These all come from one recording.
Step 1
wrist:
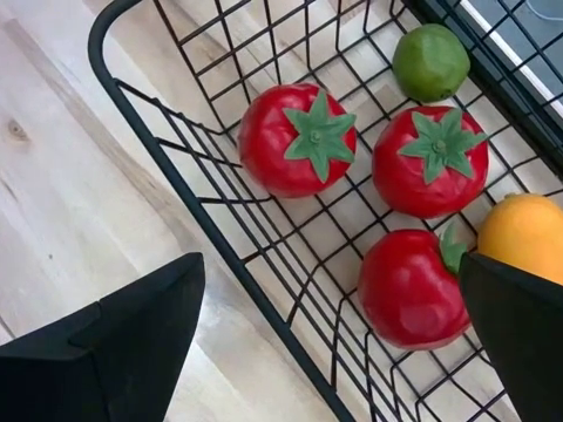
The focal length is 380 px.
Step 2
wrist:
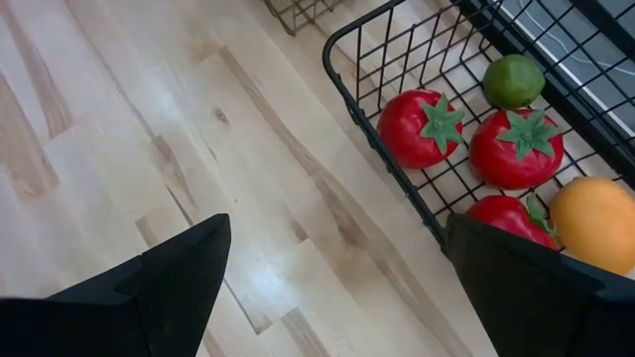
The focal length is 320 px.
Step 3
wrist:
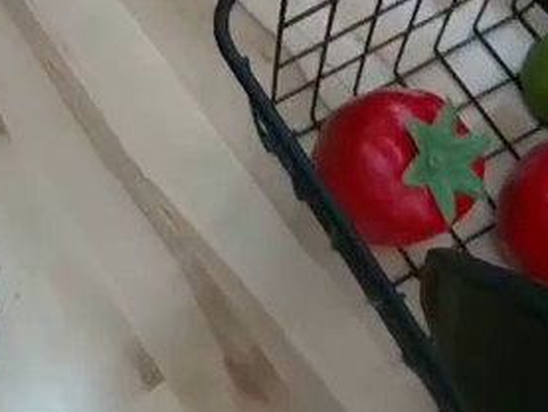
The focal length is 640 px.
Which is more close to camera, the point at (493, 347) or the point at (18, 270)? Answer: Between the point at (493, 347) and the point at (18, 270), the one that comes first in depth is the point at (493, 347).
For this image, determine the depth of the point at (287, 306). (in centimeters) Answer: The image puts the point at (287, 306) at a depth of 30.6 centimetres.
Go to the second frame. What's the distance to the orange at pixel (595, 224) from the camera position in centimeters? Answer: The depth of the orange at pixel (595, 224) is 24.4 centimetres.
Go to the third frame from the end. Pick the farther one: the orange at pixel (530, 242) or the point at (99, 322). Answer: Seen from the camera, of the orange at pixel (530, 242) and the point at (99, 322) the further one is the orange at pixel (530, 242).
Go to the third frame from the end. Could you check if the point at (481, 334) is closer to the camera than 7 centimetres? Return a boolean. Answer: False
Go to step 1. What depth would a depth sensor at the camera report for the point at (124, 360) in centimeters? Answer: The image puts the point at (124, 360) at a depth of 7.0 centimetres.
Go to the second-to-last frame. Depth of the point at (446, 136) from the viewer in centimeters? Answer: In camera coordinates, the point at (446, 136) has a depth of 25.5 centimetres.
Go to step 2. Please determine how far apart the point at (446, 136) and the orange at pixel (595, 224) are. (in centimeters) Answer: Taking depth into account, the point at (446, 136) and the orange at pixel (595, 224) are 13.0 centimetres apart.
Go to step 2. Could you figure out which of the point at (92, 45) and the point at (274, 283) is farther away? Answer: For the point at (92, 45) versus the point at (274, 283), the deeper object is the point at (92, 45).
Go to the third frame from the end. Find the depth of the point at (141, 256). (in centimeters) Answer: The point at (141, 256) is at a depth of 26.3 centimetres.
